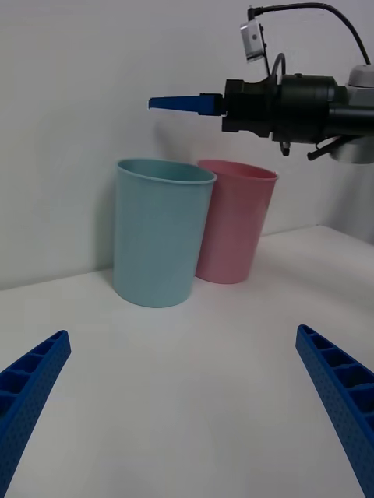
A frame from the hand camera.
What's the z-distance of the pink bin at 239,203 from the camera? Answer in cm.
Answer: Somewhere near 52.4 cm.
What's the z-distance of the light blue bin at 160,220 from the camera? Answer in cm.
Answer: Somewhere near 43.5 cm.
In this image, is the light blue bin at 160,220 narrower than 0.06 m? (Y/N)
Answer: N
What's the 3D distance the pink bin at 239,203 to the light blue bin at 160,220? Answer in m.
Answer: Just about 0.161 m.
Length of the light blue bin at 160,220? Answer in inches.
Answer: It measures roughly 10.4 in.
